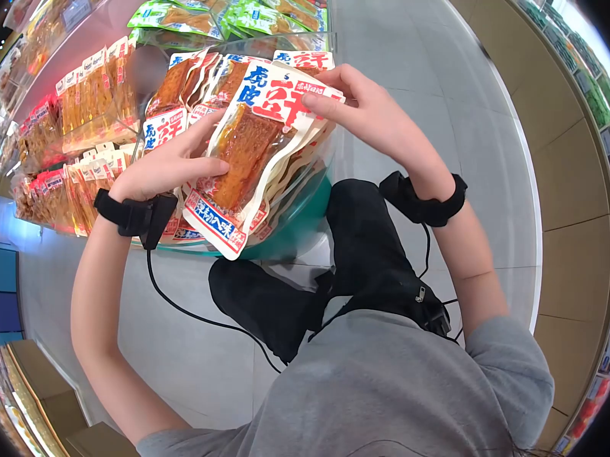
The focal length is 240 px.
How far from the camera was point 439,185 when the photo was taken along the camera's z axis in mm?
183

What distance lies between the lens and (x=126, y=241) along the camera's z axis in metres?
0.20

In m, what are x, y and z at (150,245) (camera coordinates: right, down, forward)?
(-0.181, 0.021, 0.232)

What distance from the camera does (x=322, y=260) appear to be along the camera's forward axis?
2.716ft

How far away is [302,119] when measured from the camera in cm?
18.3

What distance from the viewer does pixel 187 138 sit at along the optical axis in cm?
19.0

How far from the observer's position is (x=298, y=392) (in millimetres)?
192

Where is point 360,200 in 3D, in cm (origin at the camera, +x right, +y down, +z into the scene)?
(13.1, -6.5, 54.2)

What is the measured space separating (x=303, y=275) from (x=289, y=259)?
79 mm

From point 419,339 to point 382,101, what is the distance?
0.23 meters

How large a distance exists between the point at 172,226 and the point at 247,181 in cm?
14.6

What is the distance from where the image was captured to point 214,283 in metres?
0.58

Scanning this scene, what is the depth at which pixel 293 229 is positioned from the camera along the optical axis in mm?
659

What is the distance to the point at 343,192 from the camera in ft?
1.89

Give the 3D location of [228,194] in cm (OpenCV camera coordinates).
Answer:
(-7.2, -3.2, 21.1)
